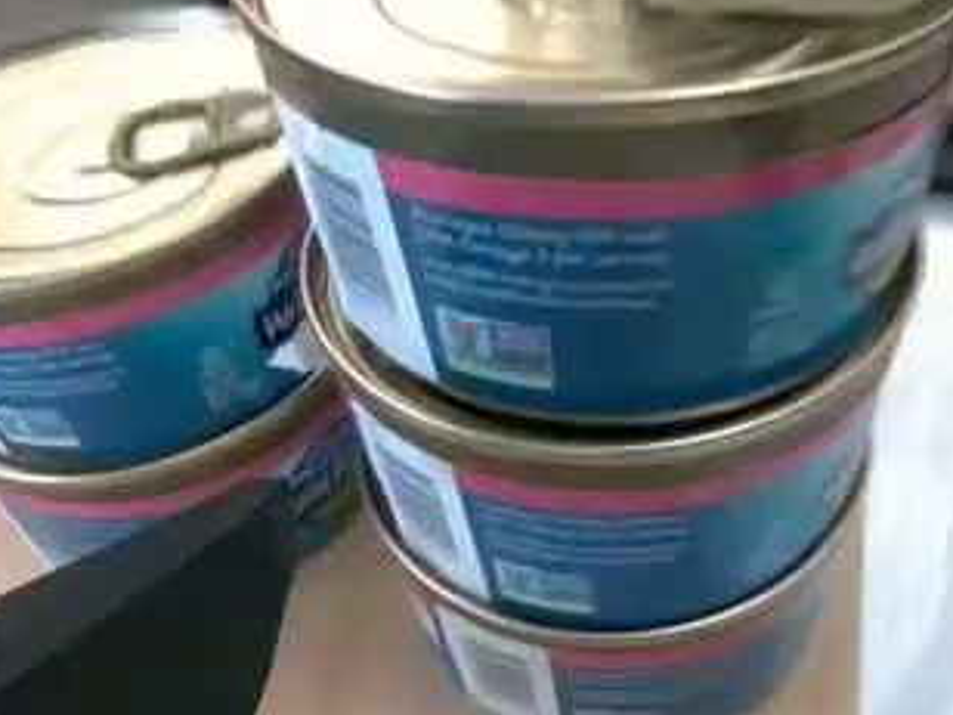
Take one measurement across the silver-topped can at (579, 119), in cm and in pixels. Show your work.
True size: about 7.2 cm
Opposite edges: (289, 136), (940, 99)
Size in the image = sqrt((940 - 289)^2 + (136 - 99)^2) = 652 px
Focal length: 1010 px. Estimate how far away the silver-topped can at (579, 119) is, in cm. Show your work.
Distance from the camera = focal length * true size / size in the image = 1010 * 7.2 / 652 = 11.2 cm
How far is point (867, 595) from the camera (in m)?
0.359
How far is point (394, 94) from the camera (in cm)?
9.7
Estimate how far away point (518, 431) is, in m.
0.126
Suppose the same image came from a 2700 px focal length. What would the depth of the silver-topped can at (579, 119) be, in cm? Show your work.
Distance from the camera = focal length * true size / size in the image = 2700 * 7.2 / 652 = 29.8 cm
